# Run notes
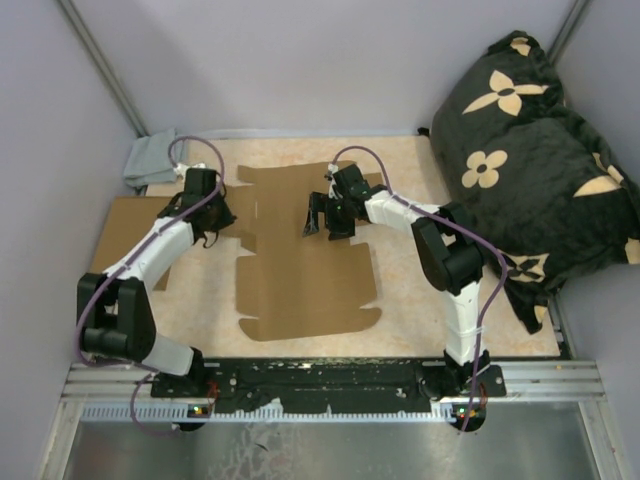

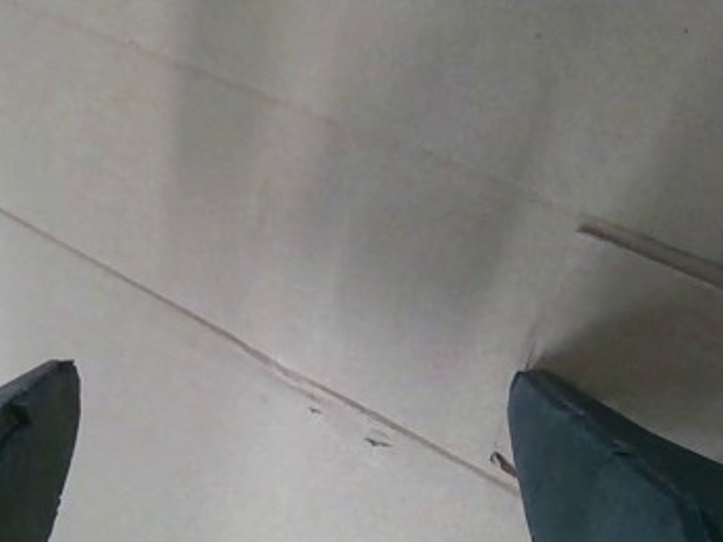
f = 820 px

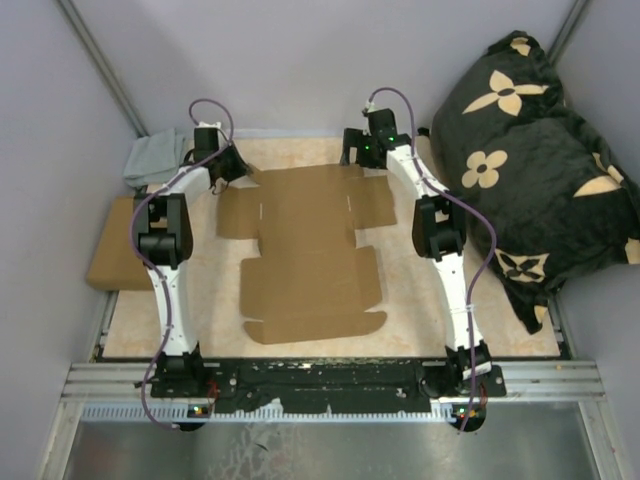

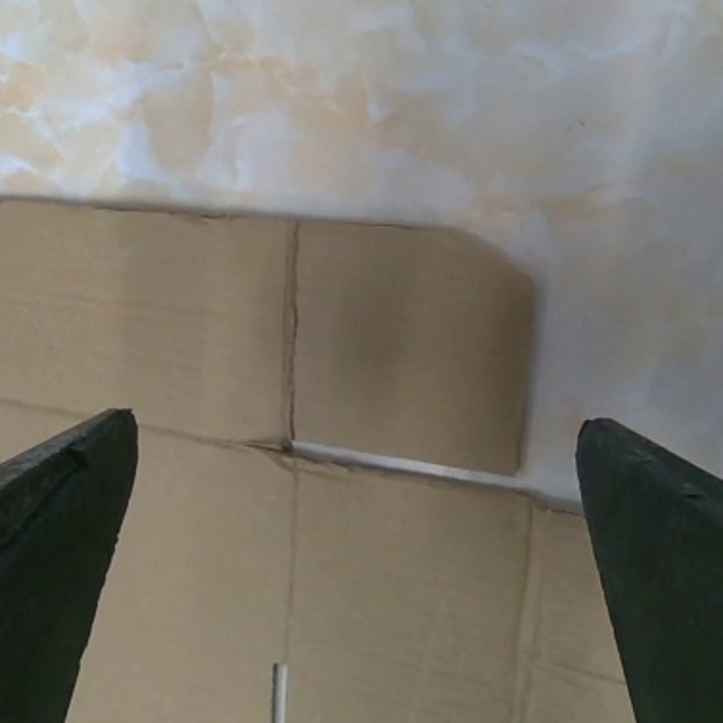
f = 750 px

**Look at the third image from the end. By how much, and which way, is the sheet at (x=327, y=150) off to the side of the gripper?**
Right 8 mm

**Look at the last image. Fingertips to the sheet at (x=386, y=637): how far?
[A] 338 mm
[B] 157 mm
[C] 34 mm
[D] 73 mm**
D

